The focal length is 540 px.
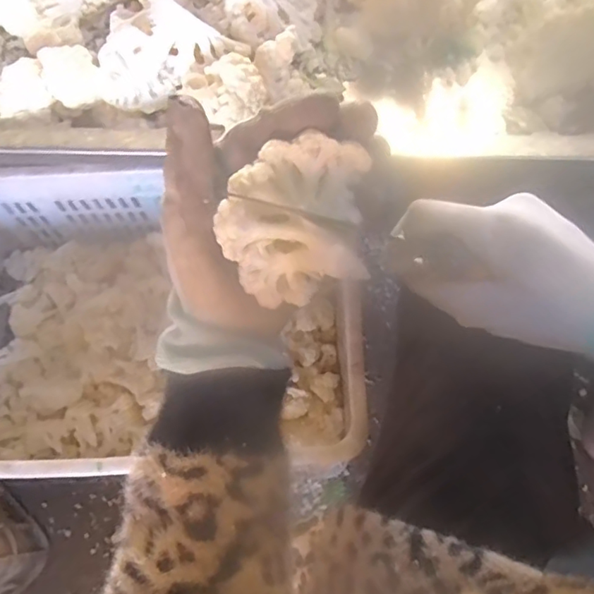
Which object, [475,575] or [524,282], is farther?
[475,575]

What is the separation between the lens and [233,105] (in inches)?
16.76

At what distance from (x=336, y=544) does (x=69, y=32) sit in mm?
500

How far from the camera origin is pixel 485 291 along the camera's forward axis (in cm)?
27.0

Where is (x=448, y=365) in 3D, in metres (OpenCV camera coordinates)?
(0.112, 0.051, 0.399)

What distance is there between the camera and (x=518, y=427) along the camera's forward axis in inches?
15.20

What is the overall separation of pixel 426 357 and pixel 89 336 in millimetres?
451

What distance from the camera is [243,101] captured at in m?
0.428

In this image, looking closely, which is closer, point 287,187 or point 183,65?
point 287,187

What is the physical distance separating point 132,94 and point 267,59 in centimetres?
11.9

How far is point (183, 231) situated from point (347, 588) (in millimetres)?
275

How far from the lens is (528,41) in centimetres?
49.2

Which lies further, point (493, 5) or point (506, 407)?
point (493, 5)

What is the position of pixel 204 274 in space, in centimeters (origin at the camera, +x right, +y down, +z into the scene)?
(-4.3, -1.0, 25.0)

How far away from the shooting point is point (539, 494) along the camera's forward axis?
15.17 inches

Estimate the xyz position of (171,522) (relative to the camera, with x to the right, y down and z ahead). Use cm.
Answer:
(-6.2, 11.0, 26.3)

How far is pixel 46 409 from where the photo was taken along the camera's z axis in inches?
27.66

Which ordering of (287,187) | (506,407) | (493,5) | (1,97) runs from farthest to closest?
(493,5)
(1,97)
(506,407)
(287,187)

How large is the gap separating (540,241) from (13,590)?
79.0 centimetres

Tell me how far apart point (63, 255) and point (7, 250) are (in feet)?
0.304

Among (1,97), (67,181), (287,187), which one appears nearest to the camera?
(287,187)

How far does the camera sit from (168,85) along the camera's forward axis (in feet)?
1.547

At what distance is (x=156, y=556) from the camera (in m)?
0.257
